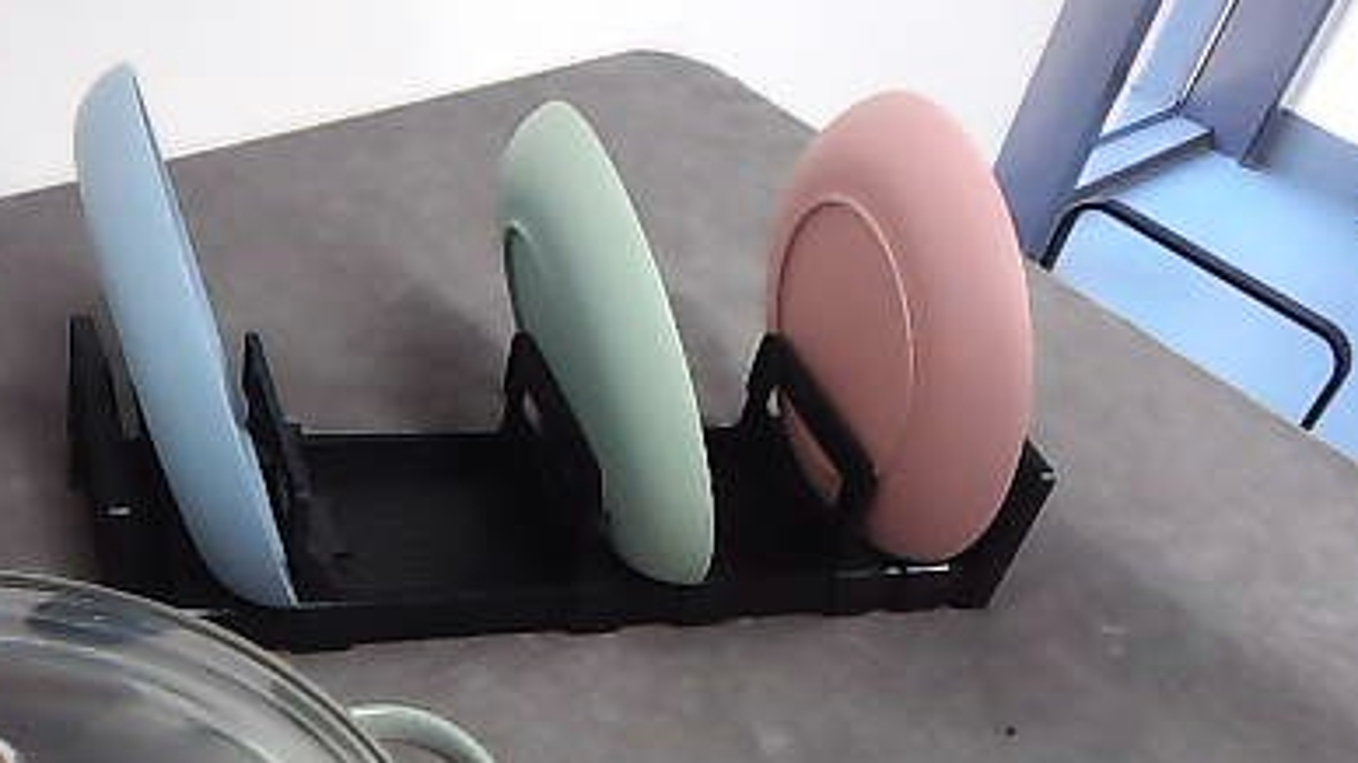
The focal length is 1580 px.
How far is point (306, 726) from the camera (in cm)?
42.2
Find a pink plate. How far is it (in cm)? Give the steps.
Location: (901, 278)
Edges: (826, 131), (1000, 505)
Apparent size = sqrt((1000 - 826)**2 + (505 - 131)**2) = 412 px
Physical size ~ 17.3 cm
Depth = focal length * physical size / apparent size = 1580 * 17.3 / 412 = 66.3 cm
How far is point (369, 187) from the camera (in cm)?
92.4
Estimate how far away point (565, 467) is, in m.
0.666
